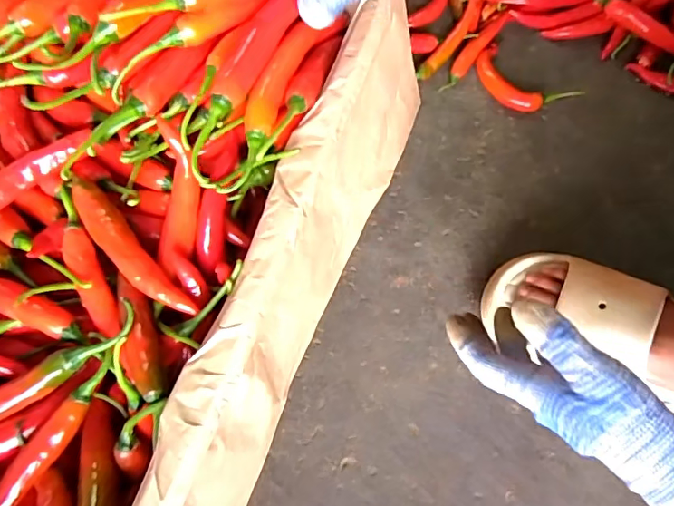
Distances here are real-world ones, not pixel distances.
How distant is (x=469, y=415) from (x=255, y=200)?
271 millimetres

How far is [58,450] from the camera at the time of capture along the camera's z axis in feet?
0.906

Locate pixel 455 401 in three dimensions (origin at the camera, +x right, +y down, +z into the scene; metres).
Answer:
(0.107, 0.134, 0.458)

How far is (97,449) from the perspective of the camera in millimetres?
292

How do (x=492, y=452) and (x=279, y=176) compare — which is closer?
(x=279, y=176)

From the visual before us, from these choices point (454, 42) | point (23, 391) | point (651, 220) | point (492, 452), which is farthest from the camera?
point (454, 42)

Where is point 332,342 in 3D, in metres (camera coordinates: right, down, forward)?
(-0.005, 0.083, 0.472)

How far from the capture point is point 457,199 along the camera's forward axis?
52.0 cm

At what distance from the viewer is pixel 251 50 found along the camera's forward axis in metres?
0.309

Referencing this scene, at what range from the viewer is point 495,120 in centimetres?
55.5

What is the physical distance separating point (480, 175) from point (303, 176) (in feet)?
0.961

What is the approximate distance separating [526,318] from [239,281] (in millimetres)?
159

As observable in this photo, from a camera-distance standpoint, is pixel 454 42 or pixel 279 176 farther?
pixel 454 42

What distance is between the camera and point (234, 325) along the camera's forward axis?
26.4cm

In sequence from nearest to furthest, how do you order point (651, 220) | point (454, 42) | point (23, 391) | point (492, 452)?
point (23, 391) → point (492, 452) → point (651, 220) → point (454, 42)

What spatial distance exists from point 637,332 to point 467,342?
0.549ft

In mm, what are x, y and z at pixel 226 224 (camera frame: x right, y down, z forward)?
(-71, -18, 324)

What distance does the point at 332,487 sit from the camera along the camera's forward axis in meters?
0.433

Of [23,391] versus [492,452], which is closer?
[23,391]

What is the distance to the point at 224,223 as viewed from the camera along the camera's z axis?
0.322m

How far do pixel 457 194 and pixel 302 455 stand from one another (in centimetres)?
29.4

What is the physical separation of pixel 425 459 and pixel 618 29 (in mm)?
507

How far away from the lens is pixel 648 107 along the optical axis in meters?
0.561
